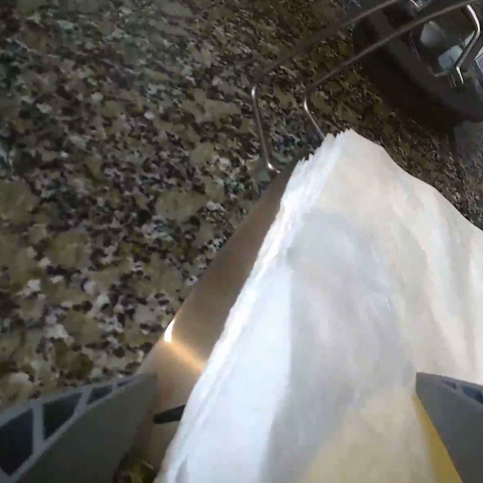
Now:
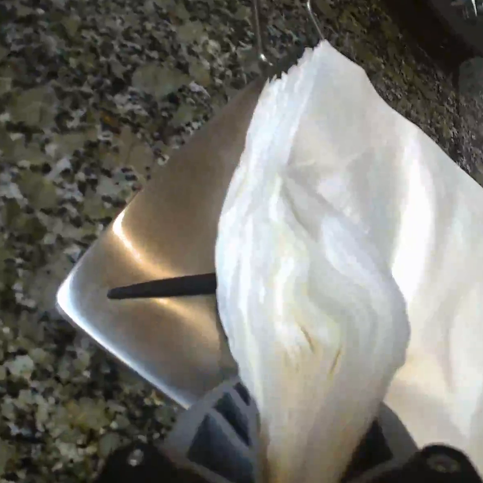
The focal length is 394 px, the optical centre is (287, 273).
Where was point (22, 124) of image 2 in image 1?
[61, 267]
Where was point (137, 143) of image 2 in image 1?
[166, 268]
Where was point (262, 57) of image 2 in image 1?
[269, 166]
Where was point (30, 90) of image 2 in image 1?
[64, 233]
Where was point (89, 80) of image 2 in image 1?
[117, 216]
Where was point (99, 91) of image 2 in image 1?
[127, 224]
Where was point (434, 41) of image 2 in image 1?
[425, 114]
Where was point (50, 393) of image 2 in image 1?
out of view
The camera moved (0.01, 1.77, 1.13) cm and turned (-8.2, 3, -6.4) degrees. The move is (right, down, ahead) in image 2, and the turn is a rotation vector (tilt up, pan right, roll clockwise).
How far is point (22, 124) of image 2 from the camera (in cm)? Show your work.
Match in image 1: (61, 267)
Lens distortion: too large to triangulate
Depth ~ 11.8 cm
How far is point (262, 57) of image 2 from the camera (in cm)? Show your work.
Match in image 1: (269, 166)
Lens distortion: too large to triangulate
Depth ~ 18.4 cm
